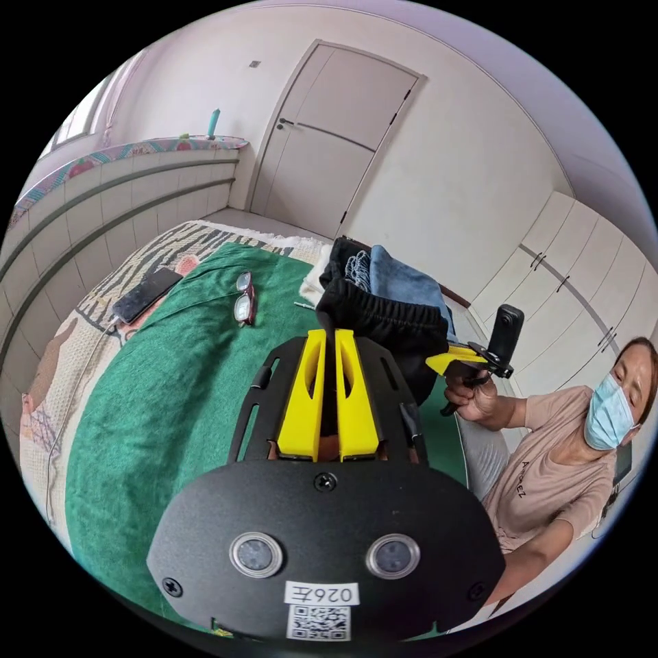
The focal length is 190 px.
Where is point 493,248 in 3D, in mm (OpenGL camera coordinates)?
(2062, 1107, -1794)

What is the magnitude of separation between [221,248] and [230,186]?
1.896 meters

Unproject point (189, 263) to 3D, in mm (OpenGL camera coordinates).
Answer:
(-415, 209, -449)

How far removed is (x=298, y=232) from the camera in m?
2.039

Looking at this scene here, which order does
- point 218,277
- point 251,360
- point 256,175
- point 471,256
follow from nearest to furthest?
point 251,360
point 218,277
point 256,175
point 471,256

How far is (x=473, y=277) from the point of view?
7.053 feet

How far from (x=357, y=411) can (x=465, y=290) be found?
3.020 metres

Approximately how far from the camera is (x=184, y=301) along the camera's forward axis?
13.86 inches

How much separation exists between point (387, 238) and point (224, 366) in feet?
7.565

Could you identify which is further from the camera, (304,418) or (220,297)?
(220,297)

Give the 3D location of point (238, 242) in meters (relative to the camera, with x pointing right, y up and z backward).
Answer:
(-0.330, 0.327, -0.593)

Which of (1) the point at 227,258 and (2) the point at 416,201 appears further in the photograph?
(2) the point at 416,201

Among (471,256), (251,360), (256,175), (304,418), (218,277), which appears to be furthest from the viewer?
(471,256)

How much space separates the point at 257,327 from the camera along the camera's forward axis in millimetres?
415

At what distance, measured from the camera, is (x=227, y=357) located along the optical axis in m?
0.344

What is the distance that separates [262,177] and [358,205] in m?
1.114

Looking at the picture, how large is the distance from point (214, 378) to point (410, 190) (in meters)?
2.355

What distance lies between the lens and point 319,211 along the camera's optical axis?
1.954 meters

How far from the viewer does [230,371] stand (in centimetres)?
32.9

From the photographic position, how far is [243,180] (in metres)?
1.606

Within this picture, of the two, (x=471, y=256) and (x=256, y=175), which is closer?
(x=256, y=175)

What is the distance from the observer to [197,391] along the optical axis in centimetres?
27.4

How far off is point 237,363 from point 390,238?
7.504 feet
